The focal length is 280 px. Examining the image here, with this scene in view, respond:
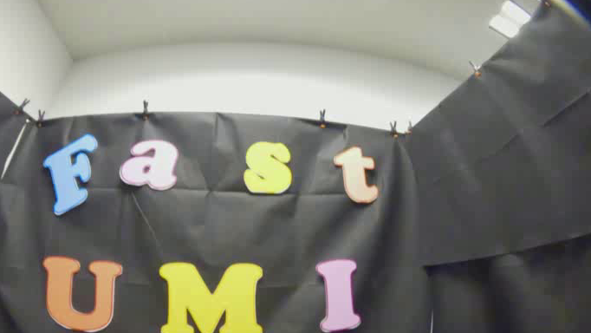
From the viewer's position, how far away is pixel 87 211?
0.83 metres

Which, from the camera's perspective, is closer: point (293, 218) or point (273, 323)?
point (273, 323)

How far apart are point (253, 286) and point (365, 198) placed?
0.60 metres

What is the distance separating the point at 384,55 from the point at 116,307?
9.538 ft

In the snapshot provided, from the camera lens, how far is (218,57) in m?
2.03

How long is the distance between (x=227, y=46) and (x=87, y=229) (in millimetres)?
1994

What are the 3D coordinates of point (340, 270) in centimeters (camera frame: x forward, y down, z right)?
(95.6, 42.7, 17.5)

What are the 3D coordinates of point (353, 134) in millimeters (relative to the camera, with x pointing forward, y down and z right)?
(1321, -181, 277)

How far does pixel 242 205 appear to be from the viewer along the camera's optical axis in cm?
101.0

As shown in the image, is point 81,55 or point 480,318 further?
point 81,55

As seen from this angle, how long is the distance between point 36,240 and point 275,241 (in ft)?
3.13

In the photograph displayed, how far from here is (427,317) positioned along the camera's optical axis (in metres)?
0.88

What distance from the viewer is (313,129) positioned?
129.9 centimetres

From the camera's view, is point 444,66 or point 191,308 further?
point 444,66

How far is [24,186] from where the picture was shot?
2.487ft

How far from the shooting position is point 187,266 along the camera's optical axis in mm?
837

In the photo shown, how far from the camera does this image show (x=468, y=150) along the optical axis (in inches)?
35.25
